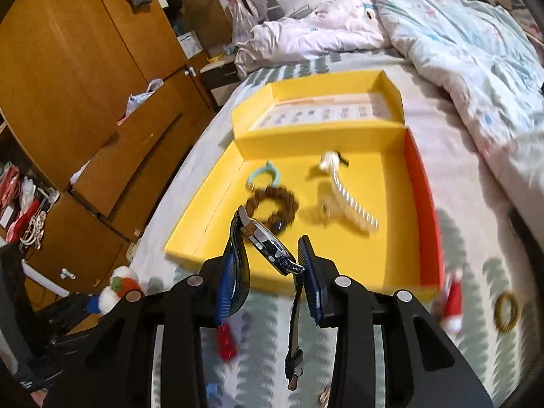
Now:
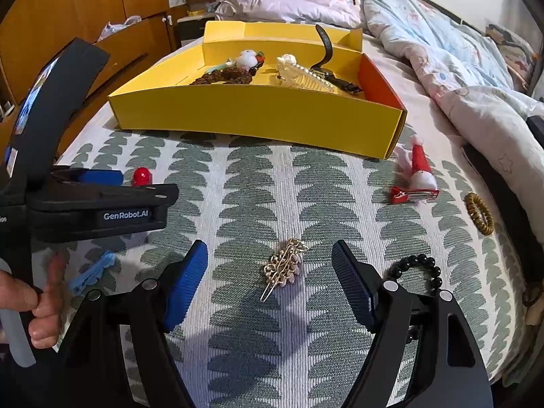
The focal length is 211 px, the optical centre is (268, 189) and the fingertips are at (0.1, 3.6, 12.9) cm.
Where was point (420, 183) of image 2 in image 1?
[448, 327]
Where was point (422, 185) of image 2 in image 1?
[446, 331]
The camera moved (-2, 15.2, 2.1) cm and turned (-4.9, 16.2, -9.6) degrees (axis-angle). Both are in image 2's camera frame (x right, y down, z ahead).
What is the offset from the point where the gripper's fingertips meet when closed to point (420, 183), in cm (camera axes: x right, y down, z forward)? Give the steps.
In image 1: (448, 327)
Lens distortion: too large to triangulate
Depth by eye ≈ 14.3 cm
Right of the camera ≈ 12.8 cm
Down from the camera ≈ -0.5 cm
From the fingertips = (right, down, depth) - fingertips = (12.8, -0.5, 14.3) - (0.1, 3.6, 12.9) = (12.7, -4.1, 1.4) cm
Between the fingers? no
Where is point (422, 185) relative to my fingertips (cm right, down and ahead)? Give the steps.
In image 1: (446, 331)
Lens distortion: too large to triangulate
Depth by eye ≈ 14.2 cm
Right of the camera ≈ 12.9 cm
Down from the camera ≈ -0.3 cm
From the fingertips = (right, down, depth) - fingertips = (12.9, -0.3, 14.2) - (0.1, 3.6, 12.9) = (12.8, -3.9, 1.3) cm
Between the fingers? no
